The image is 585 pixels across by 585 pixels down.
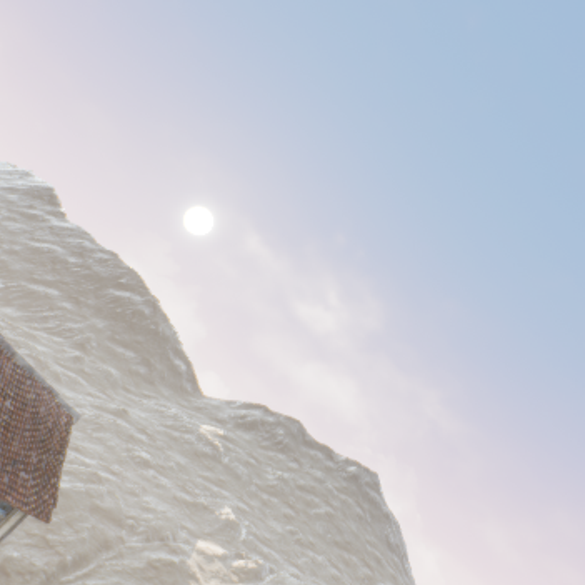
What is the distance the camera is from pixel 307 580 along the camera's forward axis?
70919mm

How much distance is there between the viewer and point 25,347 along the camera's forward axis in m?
84.4

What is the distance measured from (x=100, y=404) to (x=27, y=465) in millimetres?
68000

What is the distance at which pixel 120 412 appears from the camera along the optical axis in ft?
274

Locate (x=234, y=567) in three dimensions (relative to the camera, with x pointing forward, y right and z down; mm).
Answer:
(60808, -5989, 30924)

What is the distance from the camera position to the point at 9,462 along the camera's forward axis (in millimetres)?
17147

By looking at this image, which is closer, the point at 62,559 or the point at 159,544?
the point at 62,559

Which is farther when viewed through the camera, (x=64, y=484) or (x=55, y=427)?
(x=64, y=484)

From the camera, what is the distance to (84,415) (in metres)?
74.4

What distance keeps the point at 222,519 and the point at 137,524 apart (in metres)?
16.9

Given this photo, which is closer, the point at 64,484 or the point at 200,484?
the point at 64,484

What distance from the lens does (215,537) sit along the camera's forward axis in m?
66.3

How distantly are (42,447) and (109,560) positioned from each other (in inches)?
1335

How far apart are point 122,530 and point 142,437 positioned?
93.1 feet

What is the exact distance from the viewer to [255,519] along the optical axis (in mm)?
80240

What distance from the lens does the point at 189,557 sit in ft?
181

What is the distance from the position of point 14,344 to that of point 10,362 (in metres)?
72.2

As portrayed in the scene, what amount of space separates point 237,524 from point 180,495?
8311mm

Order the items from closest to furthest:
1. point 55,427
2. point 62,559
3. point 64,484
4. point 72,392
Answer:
point 55,427
point 62,559
point 64,484
point 72,392

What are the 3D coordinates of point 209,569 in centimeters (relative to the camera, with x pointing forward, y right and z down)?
(5694, -813, 2892)

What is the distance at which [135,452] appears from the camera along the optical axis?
242 ft

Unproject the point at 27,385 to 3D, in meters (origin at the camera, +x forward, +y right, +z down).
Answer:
(18.36, -8.11, 3.00)

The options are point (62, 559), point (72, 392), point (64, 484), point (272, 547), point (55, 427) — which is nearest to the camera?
point (55, 427)
